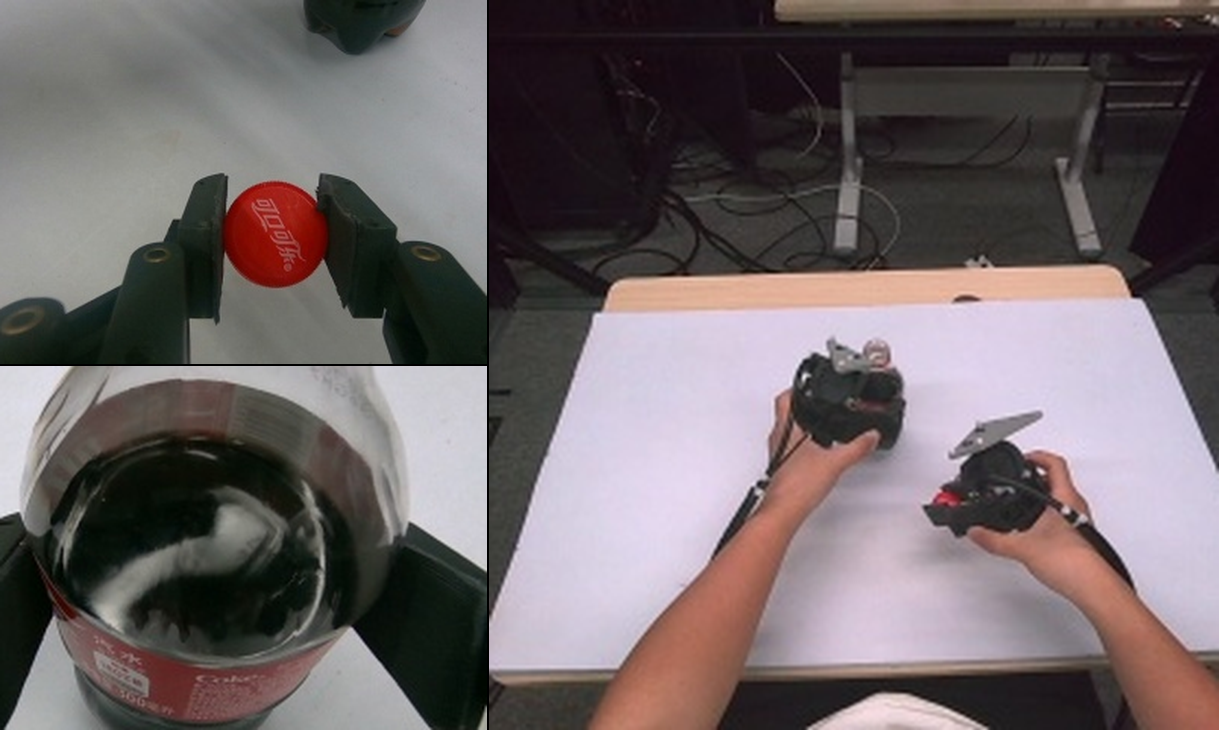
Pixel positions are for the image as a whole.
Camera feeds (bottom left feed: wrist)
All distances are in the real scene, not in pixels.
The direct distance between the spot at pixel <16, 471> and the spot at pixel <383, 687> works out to 16.6 centimeters.
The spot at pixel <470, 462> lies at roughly 24.0 centimeters from the camera.
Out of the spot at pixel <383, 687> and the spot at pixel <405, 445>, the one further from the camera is the spot at pixel <405, 445>.
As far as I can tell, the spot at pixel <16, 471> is 19.1 centimeters from the camera.
